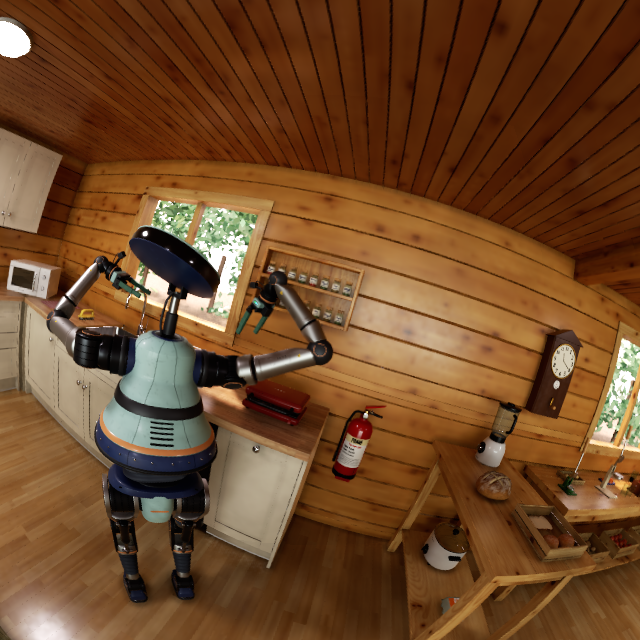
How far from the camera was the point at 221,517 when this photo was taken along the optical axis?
123.5 centimetres

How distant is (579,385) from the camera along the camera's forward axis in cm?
140.6

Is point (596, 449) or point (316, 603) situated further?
point (596, 449)

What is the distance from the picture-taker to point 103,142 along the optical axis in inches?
61.90

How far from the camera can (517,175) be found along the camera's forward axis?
0.96 metres

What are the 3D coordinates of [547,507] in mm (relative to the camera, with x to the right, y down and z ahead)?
(999, 823, 781)

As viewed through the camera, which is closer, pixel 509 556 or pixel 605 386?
pixel 509 556

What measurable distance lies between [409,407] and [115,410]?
1521 millimetres

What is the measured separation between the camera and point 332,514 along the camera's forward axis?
1.72 metres

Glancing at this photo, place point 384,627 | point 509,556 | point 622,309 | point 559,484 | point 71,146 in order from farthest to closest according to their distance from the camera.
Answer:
point 71,146
point 622,309
point 559,484
point 384,627
point 509,556

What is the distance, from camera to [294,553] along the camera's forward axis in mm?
1366

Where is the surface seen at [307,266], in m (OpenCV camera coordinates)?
(-0.075, -0.322, 1.703)

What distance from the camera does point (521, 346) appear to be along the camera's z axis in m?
1.50

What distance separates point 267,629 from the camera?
767 millimetres

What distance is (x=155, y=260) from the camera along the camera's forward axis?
2.018 feet

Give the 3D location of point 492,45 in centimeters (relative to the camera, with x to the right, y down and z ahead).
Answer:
(46.2, -73.5, 40.9)

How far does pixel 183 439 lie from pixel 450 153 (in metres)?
1.47

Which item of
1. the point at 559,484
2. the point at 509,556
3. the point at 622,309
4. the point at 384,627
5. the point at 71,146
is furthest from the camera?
the point at 71,146

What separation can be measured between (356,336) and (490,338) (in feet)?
2.75

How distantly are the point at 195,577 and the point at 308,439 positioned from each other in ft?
3.37

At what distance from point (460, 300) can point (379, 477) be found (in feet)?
4.06

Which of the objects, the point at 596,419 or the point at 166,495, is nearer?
the point at 166,495

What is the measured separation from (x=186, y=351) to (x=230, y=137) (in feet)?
4.52
